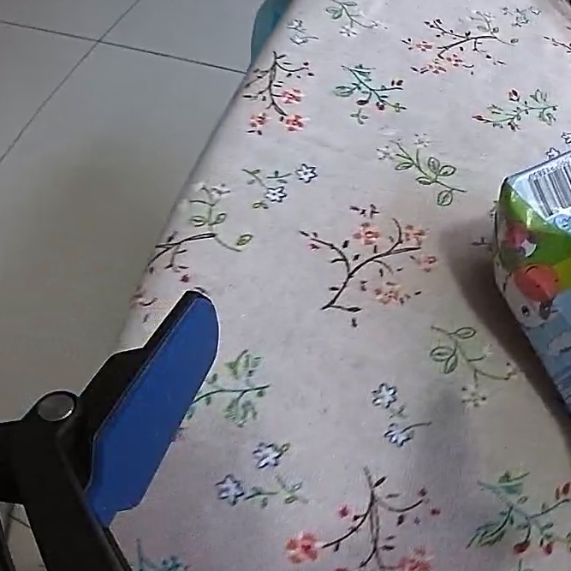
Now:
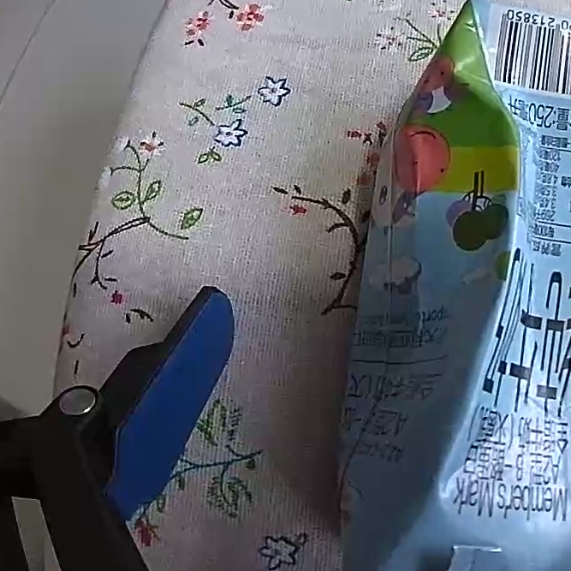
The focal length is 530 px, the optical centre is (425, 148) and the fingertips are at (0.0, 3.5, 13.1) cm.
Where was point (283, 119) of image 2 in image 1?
[311, 191]
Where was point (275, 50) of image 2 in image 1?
[309, 147]
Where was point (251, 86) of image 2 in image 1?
[291, 167]
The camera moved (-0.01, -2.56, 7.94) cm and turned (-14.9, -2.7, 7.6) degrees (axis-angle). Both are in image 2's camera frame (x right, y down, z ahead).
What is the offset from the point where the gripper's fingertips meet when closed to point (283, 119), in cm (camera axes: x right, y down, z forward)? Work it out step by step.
Same point in image 1: (311, 191)
Lens distortion: small
With the camera's turn undone = (311, 191) rotated by (14.9, 2.7, -7.6) degrees = (334, 66)
Parallax in y = 66 - 119 = -53 px
Pixels from centre = 66 - 148 = -82 px
Depth = (focal length * move down - pixels from centre * move ahead) / parallax = (530 * (-2.56) - (-82) * 7.94) / (-53) = (-1356.8 - (-651.08)) / (-53) = -705.72 / (-53) = 13.3 cm
Right of the camera = (x - centre x) * depth / focal length = (283 - 425) * 13.3 / 530 = -3.6 cm
Down from the camera = (y - centre y) * depth / focal length = (119 - 148) * 13.3 / 530 = -0.7 cm
From the fingertips = (right, down, depth) - fingertips = (-3.6, -0.7, 13.3) - (0.0, 3.5, 13.1) = (-3.6, -4.2, 0.2) cm
Is that point where the fingertips would close? no
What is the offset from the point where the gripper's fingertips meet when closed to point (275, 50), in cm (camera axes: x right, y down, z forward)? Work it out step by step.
Same point in image 1: (309, 147)
Lens distortion: too large to triangulate
Estimated depth ≈ 15.2 cm
Right of the camera ≈ -4.5 cm
Down from the camera ≈ -2.9 cm
From the fingertips = (right, down, depth) - fingertips = (-4.5, -2.9, 15.2) - (0.0, 3.5, 13.1) = (-4.5, -6.4, 2.1) cm
Is that point where the fingertips would close? no
